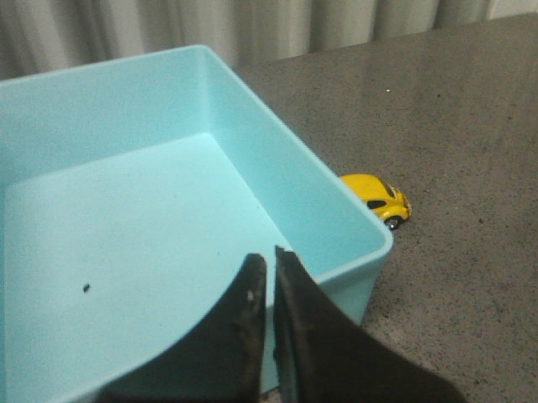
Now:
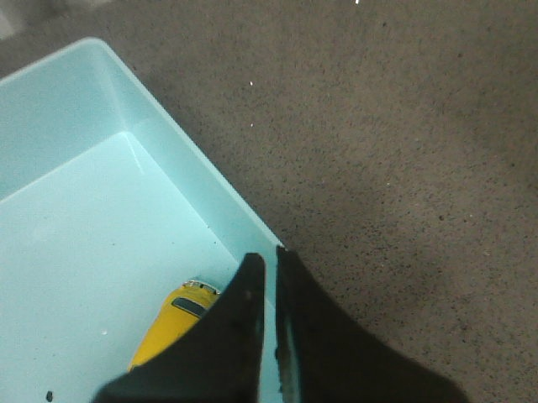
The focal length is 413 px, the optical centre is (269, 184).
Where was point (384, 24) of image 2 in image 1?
[438, 94]
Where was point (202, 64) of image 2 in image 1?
[276, 105]
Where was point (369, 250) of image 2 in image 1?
[402, 234]
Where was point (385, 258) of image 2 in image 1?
[418, 242]
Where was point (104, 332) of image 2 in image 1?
[149, 251]
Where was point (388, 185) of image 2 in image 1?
[428, 192]
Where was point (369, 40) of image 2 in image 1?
[423, 102]
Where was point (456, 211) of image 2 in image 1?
[498, 218]
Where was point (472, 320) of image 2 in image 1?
[508, 303]
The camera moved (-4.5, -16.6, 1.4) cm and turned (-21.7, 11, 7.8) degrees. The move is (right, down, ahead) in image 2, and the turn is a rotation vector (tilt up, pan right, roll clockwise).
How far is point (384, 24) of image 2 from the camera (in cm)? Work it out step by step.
Match in image 1: (438, 94)
Lens distortion: small
With the camera's turn undone = (438, 94) rotated by (21.7, -11, -7.8) degrees = (346, -103)
Disparity in y = -103 - 24 = -127 px
Pixels from centre = -103 - 184 = -287 px
Depth = (focal length × move down - pixels from centre × move ahead) / disparity = (413 × (-16.6) - (-287) × 1.4) / (-127) = (-6855.8 - (-401.8)) / (-127) = -6454 / (-127) = 50.8 cm
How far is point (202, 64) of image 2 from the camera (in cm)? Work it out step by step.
Match in image 1: (276, 105)
Lens distortion: small
With the camera's turn undone = (276, 105) rotated by (21.7, -11, -7.8) degrees = (165, -77)
Disparity in y = -77 - 64 = -141 px
Pixels from centre = -77 - 184 = -261 px
Depth = (focal length × move down - pixels from centre × move ahead) / disparity = (413 × (-16.6) - (-261) × 1.4) / (-141) = (-6855.8 - (-365.4)) / (-141) = -6490.4 / (-141) = 46.0 cm
